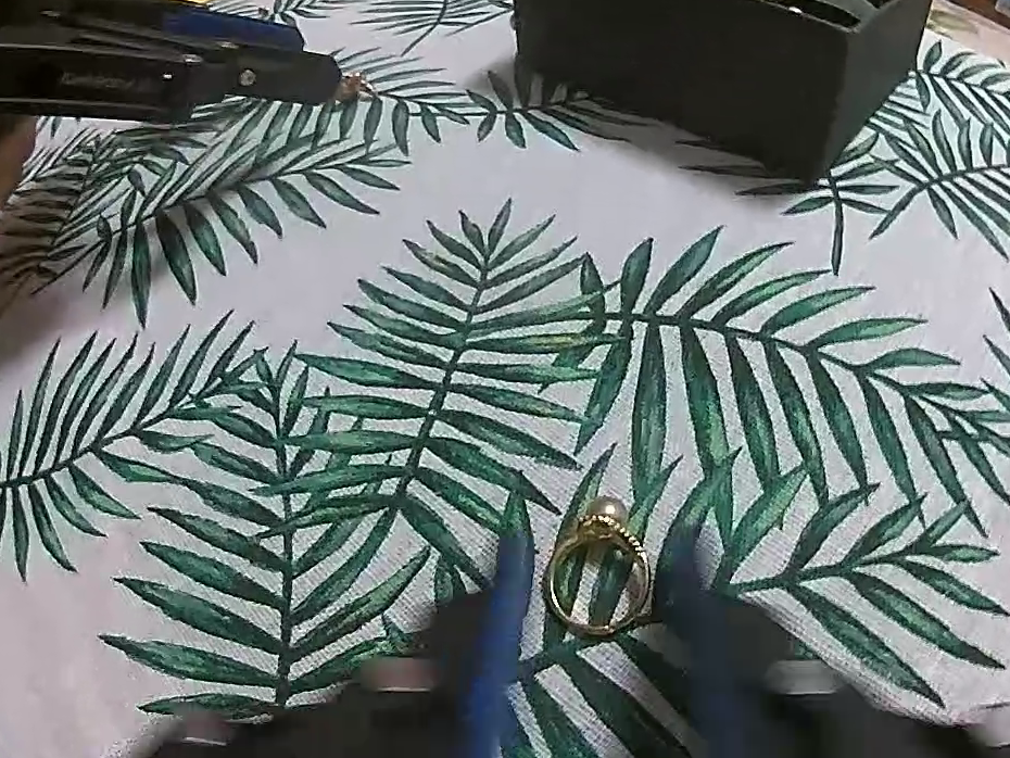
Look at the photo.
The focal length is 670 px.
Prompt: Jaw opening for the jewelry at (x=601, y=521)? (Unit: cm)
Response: about 2.2 centimeters

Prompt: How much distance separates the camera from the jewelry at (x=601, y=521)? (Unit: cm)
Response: about 13.5 centimeters

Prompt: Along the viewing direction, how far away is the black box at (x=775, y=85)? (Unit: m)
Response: about 0.183 meters

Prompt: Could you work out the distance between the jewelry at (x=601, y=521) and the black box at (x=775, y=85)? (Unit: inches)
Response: about 5.4 inches

